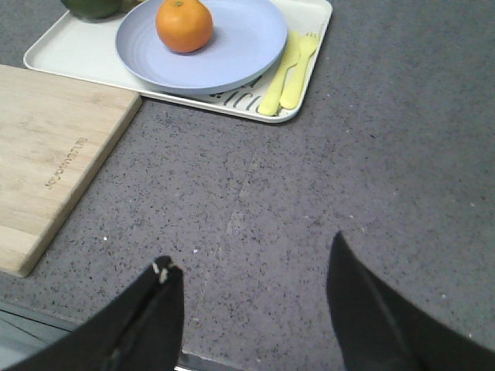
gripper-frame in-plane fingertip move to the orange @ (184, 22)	Left: 8.1cm, then up: 8.3cm
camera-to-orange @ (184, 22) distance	47.3cm
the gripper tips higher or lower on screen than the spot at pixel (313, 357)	Higher
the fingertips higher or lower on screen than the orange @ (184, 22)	Lower
